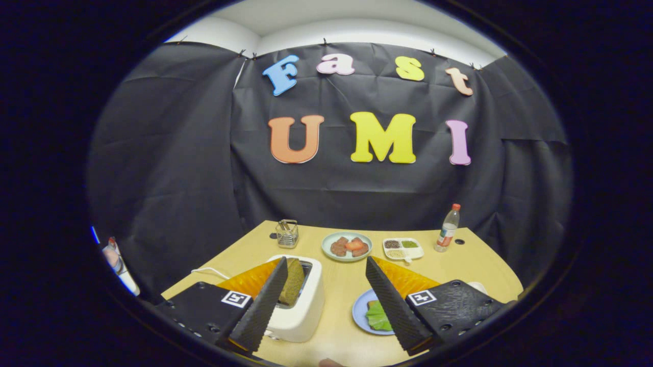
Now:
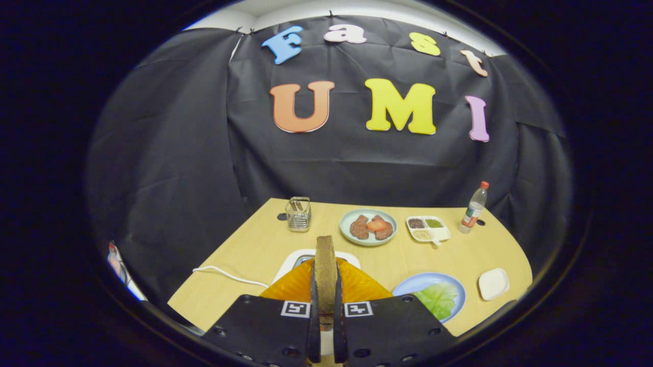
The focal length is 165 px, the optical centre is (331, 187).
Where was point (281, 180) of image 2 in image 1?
[275, 206]
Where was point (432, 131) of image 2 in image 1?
[412, 160]
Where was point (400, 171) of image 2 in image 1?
[381, 198]
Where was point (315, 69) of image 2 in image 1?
[308, 103]
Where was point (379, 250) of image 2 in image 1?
[354, 265]
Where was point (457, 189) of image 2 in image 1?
[439, 213]
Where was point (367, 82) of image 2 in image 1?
[352, 116]
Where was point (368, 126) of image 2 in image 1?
[352, 158]
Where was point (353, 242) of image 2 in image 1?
[331, 258]
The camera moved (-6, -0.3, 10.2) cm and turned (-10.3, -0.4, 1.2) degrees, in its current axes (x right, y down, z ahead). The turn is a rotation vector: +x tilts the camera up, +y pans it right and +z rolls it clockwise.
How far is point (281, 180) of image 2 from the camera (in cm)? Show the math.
Match in image 1: (275, 206)
Lens distortion: small
Without the rotation = (275, 206) rotated by (10.3, 0.4, -1.2) degrees = (277, 177)
Shift in x = 277 - 281 = -4 px, too small to triangulate
Depth by eye ≈ 81.9 cm
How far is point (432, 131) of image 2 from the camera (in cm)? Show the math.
Match in image 1: (412, 160)
Lens distortion: too large to triangulate
Depth by eye ≈ 65.9 cm
